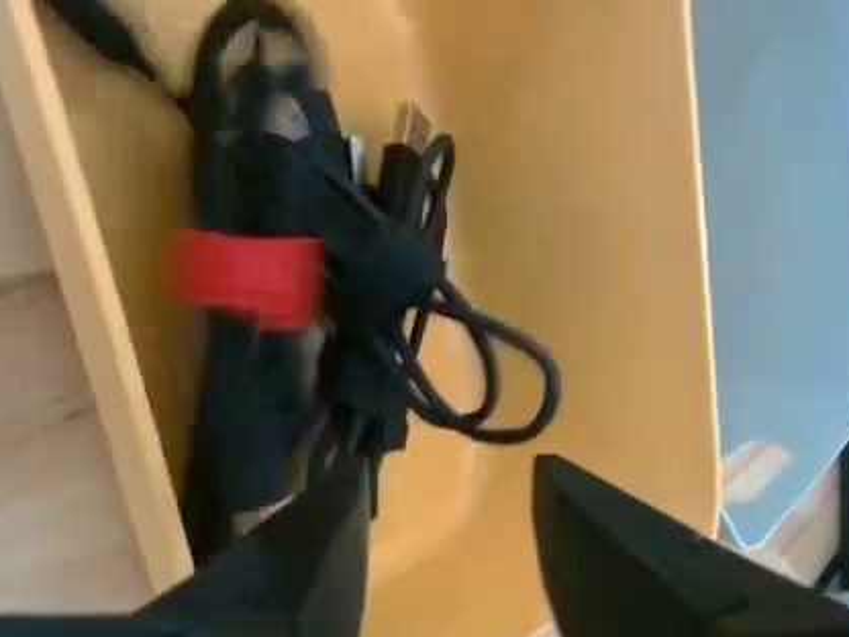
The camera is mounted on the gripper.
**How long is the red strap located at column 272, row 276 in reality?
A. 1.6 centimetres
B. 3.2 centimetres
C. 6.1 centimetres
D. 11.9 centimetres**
B

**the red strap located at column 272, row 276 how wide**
1.8 centimetres

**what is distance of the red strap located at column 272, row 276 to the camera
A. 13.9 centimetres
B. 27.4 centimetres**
A

